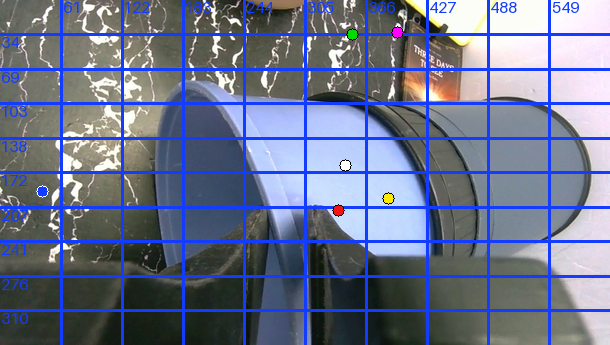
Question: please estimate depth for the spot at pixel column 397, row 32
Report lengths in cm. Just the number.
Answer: 55.5

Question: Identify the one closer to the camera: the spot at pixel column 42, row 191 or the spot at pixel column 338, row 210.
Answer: spot at pixel column 338, row 210

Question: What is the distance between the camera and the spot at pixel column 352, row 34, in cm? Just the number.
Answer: 49.5

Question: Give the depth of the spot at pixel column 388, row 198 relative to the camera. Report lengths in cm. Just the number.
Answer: 17.6

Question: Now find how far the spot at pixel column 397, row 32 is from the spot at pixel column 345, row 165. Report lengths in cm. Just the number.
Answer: 48.2

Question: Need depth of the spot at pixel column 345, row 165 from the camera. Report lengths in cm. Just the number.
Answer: 16.9

